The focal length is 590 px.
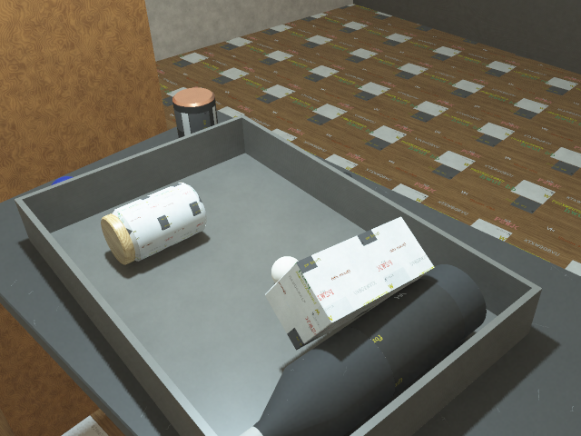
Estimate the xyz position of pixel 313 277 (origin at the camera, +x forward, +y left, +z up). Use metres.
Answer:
(0.589, -0.023, -0.059)

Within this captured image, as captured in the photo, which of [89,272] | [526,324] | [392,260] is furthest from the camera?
[89,272]

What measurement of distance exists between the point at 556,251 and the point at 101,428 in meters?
1.65

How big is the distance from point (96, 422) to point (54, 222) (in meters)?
0.93

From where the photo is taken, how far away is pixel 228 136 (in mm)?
1051

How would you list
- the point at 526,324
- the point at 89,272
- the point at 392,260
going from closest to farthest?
the point at 392,260 → the point at 526,324 → the point at 89,272

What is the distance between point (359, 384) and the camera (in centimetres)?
57.6

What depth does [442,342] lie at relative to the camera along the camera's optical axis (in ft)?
2.09

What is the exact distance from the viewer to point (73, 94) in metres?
1.24

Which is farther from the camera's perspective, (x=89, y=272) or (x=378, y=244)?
(x=89, y=272)

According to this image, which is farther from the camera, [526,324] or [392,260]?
[526,324]

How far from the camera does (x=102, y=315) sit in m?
0.70

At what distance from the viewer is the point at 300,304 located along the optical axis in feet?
1.99

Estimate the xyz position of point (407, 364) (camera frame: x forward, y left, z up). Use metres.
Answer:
(0.609, -0.121, -0.152)

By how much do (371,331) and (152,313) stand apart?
0.30 meters

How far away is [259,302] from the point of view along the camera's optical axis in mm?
779

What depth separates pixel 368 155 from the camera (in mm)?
2746

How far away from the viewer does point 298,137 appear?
290.6 centimetres

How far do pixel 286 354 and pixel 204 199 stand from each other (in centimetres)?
35.9

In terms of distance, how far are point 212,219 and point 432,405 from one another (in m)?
0.46

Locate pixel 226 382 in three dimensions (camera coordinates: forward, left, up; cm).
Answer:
(67.6, 7.3, -18.7)

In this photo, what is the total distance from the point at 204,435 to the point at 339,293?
183 millimetres

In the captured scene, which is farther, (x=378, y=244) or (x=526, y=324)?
(x=526, y=324)
